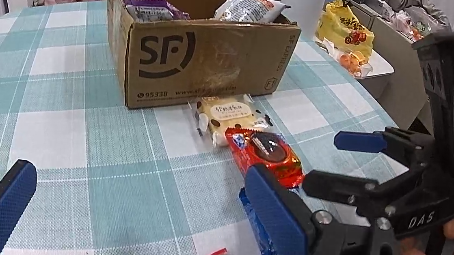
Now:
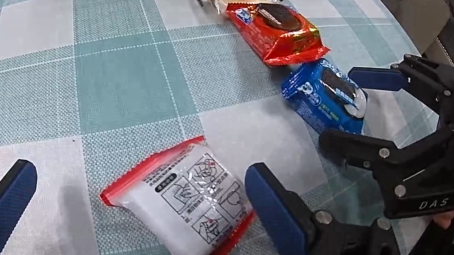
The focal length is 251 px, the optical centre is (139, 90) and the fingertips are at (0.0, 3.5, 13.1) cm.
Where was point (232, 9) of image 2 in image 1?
[230, 132]
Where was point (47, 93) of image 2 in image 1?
[63, 209]
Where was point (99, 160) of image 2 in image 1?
out of view
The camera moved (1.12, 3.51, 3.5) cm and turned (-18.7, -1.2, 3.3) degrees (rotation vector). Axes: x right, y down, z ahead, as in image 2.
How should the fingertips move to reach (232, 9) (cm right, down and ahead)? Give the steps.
Same point in image 1: (230, 132)
Lens distortion: too large to triangulate
Depth ≈ 19.0 cm
Right of the camera ≈ 7.7 cm
Down from the camera ≈ -6.7 cm
Offset = (right, down, depth) - fingertips = (7.7, -6.7, 19.0) - (0.0, 3.5, 13.1) = (7.7, -10.2, 5.9) cm
If I closed now, would that point be between the fingertips? no
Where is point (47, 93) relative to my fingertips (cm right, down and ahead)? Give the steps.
Same point in image 1: (63, 209)
Lens distortion: too large to triangulate
Depth ≈ 16.9 cm
Right of the camera ≈ -6.5 cm
Down from the camera ≈ 0.2 cm
Offset = (right, down, depth) - fingertips = (-6.5, 0.2, 16.9) - (0.0, 3.5, 13.1) = (-6.5, -3.3, 3.8) cm
If I closed now, would that point be between the fingertips? no
